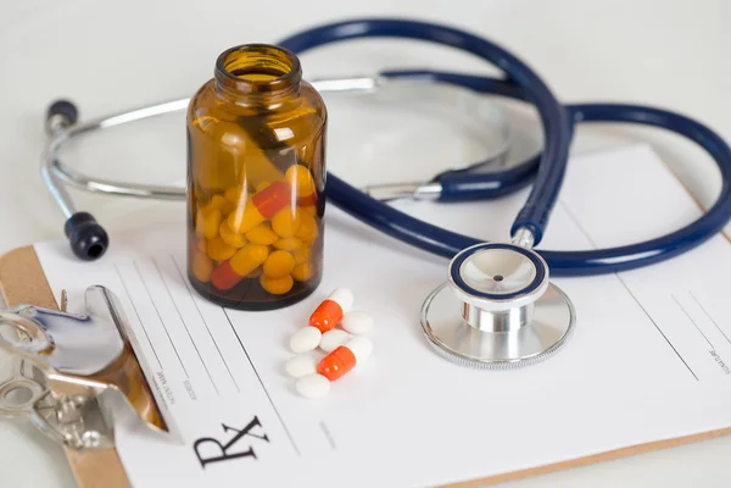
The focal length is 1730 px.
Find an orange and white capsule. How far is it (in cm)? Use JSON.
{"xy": [345, 358], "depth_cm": 52.2}
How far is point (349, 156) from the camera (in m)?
0.631
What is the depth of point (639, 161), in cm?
62.9
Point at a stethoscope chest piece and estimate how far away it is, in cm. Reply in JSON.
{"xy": [497, 309], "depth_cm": 52.1}
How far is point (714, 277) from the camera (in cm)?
56.9
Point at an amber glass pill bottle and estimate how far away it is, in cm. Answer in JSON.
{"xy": [255, 181], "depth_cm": 51.9}
